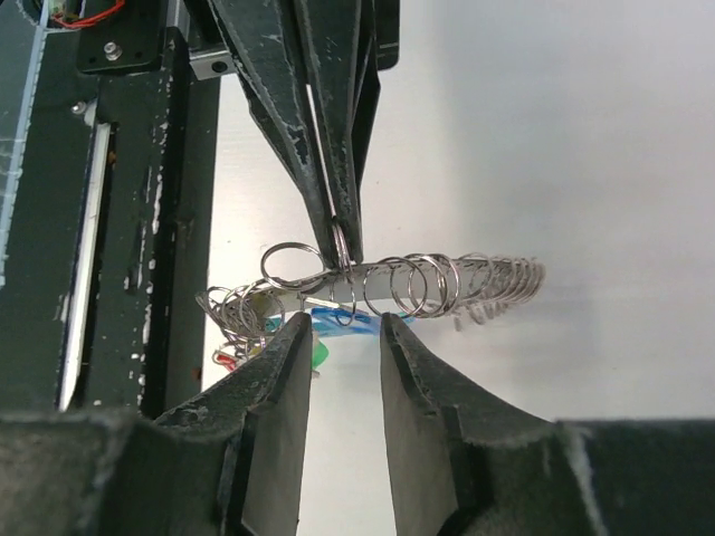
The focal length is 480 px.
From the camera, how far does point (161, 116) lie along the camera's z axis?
0.375m

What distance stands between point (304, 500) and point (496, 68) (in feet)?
1.074

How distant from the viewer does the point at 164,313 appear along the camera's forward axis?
0.344 meters

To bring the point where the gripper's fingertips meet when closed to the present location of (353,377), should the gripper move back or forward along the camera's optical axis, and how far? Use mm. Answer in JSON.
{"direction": "forward", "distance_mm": 159}

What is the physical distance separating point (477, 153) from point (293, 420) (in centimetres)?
28.5

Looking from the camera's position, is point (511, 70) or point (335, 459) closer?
point (335, 459)

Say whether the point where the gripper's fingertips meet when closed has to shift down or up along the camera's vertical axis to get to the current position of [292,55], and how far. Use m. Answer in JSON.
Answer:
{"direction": "up", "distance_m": 0.076}

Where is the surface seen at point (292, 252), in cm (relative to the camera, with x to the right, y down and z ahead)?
(-4.6, -1.0, 33.5)

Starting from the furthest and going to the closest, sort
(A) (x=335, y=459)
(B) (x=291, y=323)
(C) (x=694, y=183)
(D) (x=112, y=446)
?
(C) (x=694, y=183), (A) (x=335, y=459), (B) (x=291, y=323), (D) (x=112, y=446)

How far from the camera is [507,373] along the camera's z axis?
29.9 cm

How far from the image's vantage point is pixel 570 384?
0.964 feet

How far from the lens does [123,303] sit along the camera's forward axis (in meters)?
0.338

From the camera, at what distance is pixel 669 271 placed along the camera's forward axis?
30.6 centimetres

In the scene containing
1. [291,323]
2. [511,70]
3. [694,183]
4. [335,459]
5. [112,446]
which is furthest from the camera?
[511,70]

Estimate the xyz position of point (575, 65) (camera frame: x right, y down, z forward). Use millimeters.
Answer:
(160, -148, 351)

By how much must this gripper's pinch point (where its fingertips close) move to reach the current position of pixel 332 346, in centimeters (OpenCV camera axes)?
(-1.3, 3.4, 16.6)

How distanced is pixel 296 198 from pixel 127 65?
18.6 cm

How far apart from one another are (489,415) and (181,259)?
12.57 inches

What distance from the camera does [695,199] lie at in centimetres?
31.6

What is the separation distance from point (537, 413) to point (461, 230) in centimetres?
12.5

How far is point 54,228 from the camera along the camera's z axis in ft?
1.165

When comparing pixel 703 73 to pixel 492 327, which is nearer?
pixel 492 327

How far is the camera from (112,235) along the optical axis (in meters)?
0.353

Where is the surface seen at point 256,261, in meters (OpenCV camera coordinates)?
(-0.071, -0.004, 0.336)

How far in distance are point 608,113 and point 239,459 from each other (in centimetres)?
36.7

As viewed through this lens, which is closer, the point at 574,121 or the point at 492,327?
the point at 492,327

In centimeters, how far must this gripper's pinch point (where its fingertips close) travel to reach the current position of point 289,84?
7.2
